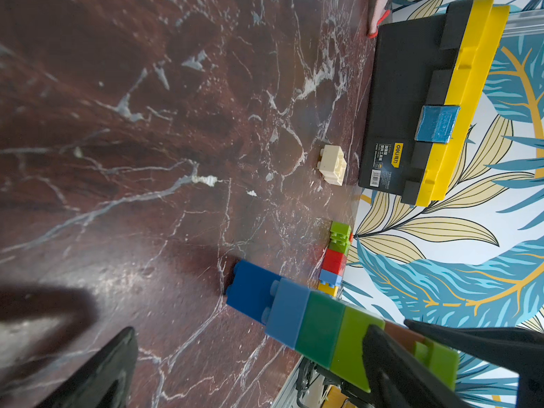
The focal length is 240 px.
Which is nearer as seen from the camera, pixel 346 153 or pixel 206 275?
pixel 206 275

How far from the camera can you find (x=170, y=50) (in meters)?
0.098

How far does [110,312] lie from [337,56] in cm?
32.9

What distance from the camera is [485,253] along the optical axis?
2.186 ft

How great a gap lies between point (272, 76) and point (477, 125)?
73.3 centimetres

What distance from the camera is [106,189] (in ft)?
0.280

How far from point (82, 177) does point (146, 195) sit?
27 millimetres

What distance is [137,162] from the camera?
0.095m

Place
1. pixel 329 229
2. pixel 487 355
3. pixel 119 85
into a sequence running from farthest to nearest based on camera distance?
pixel 329 229 → pixel 487 355 → pixel 119 85

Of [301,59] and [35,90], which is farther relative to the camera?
[301,59]

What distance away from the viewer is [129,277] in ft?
0.333

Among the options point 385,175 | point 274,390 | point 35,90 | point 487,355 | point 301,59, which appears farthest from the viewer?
point 385,175

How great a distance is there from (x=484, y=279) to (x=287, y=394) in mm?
592

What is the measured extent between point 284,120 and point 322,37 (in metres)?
0.104

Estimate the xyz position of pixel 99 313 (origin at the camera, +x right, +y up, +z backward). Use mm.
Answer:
(-72, -43, -92)

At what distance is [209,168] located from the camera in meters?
0.134

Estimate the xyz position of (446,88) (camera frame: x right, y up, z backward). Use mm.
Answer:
(310, 196, -454)

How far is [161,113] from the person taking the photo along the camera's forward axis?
0.328ft

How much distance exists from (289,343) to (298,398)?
456 mm

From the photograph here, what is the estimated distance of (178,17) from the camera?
98 millimetres

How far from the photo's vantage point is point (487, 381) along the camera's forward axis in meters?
0.678

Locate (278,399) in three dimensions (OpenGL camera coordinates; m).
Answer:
(0.009, -0.290, -0.378)

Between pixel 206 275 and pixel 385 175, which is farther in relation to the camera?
pixel 385 175
